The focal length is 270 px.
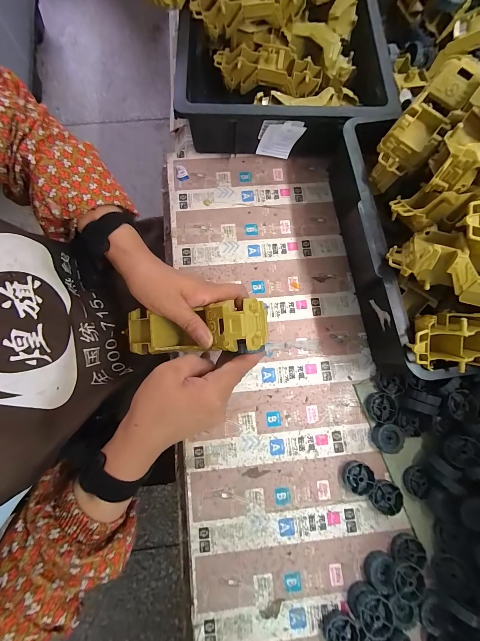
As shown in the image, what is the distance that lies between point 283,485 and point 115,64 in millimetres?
1998

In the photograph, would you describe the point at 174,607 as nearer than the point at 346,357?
No

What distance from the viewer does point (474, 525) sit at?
1.163 ft

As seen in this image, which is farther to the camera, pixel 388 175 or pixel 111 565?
pixel 388 175

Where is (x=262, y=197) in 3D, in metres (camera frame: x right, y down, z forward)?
(0.035, -0.205, 0.436)

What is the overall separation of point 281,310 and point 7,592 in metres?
0.39

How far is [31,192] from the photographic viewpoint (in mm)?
265

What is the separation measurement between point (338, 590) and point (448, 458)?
0.21 meters

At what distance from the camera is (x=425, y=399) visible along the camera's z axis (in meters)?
0.37

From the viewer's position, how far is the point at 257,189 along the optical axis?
17.22 inches

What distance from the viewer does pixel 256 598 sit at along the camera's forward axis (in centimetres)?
34.4

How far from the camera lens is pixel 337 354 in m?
0.40

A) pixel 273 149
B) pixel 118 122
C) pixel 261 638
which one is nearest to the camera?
pixel 261 638

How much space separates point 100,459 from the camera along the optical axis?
24.6 centimetres

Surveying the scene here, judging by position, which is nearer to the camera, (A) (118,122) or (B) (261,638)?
(B) (261,638)

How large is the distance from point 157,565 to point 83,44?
2387mm

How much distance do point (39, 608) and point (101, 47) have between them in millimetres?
2174

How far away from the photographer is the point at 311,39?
1.456ft

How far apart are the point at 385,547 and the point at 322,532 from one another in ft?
0.27

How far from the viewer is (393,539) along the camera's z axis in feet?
1.20

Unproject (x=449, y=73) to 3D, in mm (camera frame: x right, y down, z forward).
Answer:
(251, -298, 320)

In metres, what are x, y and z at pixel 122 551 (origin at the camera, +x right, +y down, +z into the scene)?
(-0.113, 0.217, 0.260)

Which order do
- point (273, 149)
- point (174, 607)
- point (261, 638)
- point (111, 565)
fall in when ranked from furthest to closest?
point (174, 607), point (273, 149), point (261, 638), point (111, 565)
